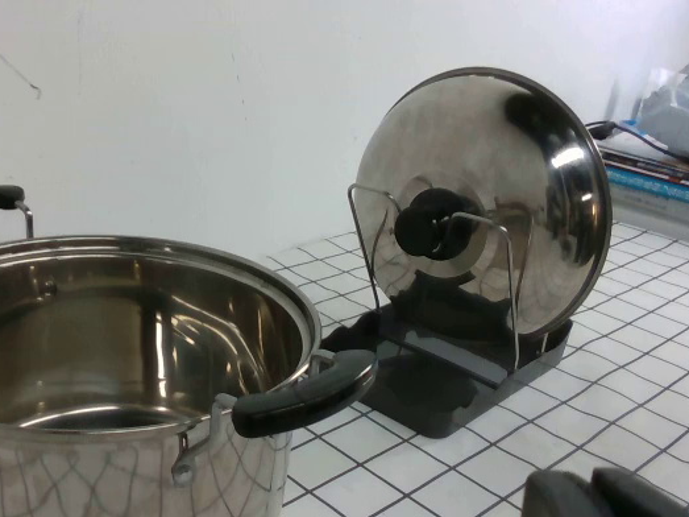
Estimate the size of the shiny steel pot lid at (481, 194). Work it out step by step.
Actual size ≈ 19.2 cm
Endpoints: (476, 67), (488, 336)
Size in pixels = √((488 - 476)² + (336 - 67)²) = 269 px
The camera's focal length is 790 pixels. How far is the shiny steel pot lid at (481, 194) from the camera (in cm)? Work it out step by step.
Distance from the camera = focal length × actual size / size in pixels = 790 × 19.2 / 269 = 56.4 cm
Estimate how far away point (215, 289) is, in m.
0.49
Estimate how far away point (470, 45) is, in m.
0.93
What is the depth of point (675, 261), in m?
1.04
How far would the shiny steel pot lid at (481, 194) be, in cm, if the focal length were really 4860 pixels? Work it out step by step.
Distance from the camera = focal length × actual size / size in pixels = 4860 × 19.2 / 269 = 346.9 cm
